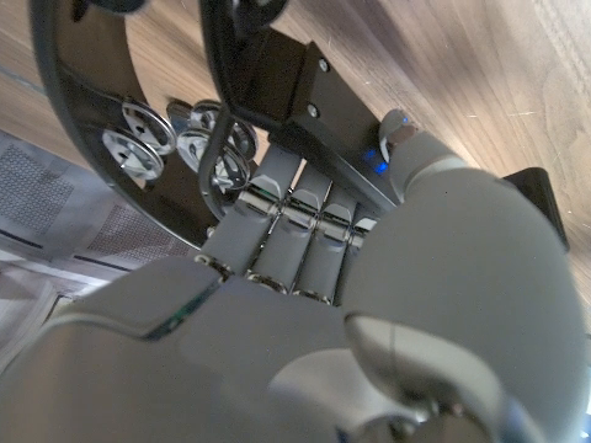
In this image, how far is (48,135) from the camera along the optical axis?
531 mm

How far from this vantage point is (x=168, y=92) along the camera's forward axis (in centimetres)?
31.3

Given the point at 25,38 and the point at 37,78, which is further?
the point at 37,78

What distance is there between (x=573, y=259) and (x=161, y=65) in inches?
21.53

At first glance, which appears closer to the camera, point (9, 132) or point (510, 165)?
point (510, 165)

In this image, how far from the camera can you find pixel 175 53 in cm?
26.2

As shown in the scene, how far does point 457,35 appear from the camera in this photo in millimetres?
162

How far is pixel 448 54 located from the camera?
17.4 cm

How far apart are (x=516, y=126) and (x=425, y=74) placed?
3.41 inches

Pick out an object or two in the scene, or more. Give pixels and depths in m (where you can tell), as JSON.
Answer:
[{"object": "table", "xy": [501, 85], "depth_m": 0.177}, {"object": "tambourine", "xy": [120, 100]}, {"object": "jingles", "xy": [132, 135]}]

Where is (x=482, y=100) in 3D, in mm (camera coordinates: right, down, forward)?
(141, -85, 191)

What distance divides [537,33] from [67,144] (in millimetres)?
664

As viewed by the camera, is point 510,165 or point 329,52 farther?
point 510,165

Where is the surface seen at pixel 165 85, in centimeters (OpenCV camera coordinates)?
(-13.0, -12.8, 30.5)

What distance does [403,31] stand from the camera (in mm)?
174

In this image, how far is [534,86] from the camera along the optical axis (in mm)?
169

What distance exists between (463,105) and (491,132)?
0.126ft

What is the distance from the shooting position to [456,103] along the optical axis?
0.663 ft
